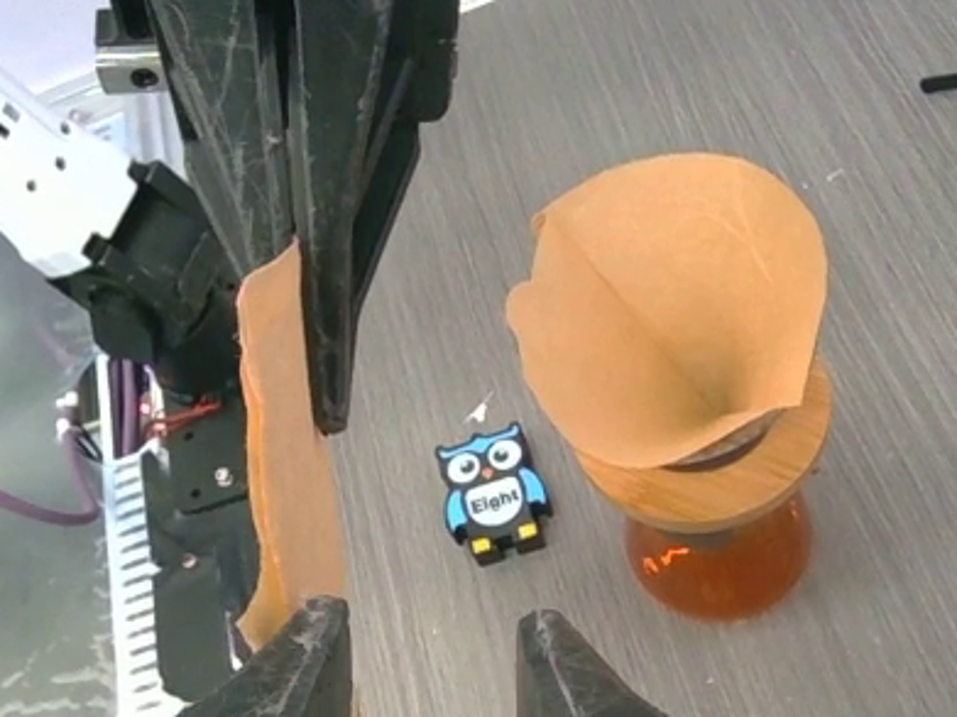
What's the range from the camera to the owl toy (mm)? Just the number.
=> 552
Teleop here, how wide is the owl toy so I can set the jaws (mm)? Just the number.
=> 52
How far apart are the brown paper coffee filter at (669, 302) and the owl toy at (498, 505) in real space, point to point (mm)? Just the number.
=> 184
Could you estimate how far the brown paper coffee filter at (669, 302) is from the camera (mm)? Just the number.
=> 395
